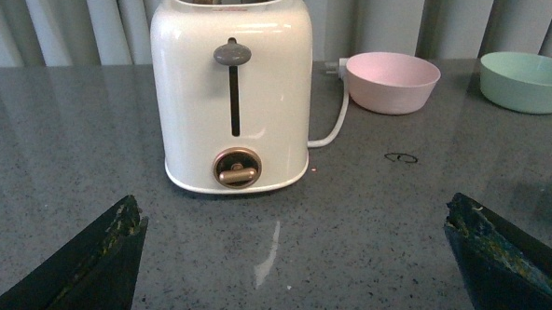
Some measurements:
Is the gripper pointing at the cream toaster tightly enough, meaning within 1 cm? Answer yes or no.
No.
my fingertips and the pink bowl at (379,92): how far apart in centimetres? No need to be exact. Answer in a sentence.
The straight-line distance between the gripper tips and the pink bowl is 37 cm.
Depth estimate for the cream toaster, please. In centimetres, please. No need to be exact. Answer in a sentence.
Measured from the camera, the cream toaster is 23 cm away.
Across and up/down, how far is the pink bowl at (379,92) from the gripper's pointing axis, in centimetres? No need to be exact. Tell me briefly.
Go 14 cm right and 12 cm down.
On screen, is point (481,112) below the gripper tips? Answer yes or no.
No.
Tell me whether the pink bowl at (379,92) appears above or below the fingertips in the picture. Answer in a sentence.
In the picture, the pink bowl at (379,92) is above the fingertips.
